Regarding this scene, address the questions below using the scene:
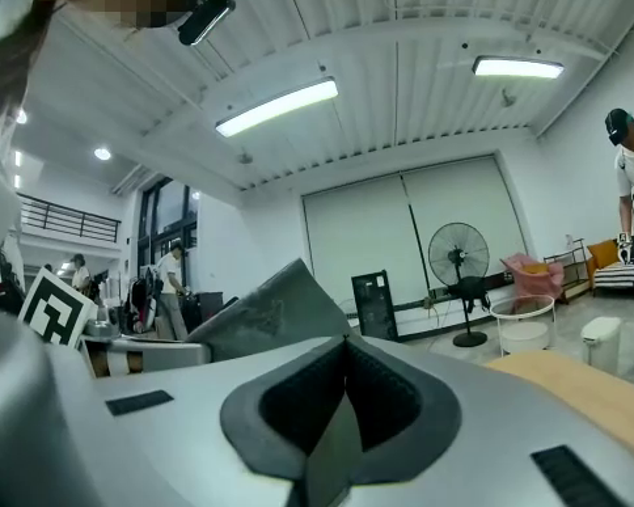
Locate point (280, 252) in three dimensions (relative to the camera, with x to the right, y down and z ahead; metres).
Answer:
(-0.604, -0.019, 3.305)

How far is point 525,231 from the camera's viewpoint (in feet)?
6.638

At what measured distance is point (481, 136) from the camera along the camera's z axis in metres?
2.227

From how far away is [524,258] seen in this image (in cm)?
194.7

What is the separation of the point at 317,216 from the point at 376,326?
81.96 inches

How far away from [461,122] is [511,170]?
1.158m

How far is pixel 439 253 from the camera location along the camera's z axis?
79.42 inches

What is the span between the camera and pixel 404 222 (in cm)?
286.6

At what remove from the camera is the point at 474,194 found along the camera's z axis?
8.095ft

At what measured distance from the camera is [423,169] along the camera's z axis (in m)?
2.797

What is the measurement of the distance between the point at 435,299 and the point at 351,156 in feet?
8.686

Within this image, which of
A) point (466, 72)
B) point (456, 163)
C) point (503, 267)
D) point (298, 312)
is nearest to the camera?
point (298, 312)

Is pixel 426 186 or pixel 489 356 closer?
pixel 489 356

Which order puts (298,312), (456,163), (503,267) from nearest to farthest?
(298,312), (503,267), (456,163)

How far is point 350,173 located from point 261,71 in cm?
195.3

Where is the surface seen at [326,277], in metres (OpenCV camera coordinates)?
(0.157, 0.388, 3.213)

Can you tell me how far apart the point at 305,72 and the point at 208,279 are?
383.2cm

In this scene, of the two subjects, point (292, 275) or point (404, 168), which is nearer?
point (292, 275)

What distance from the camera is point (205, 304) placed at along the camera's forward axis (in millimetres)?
2896

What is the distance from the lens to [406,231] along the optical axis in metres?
2.845

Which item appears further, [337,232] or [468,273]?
[337,232]

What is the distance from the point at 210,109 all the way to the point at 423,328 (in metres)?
3.757

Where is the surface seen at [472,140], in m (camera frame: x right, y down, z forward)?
(2.479, -1.829, 2.288)
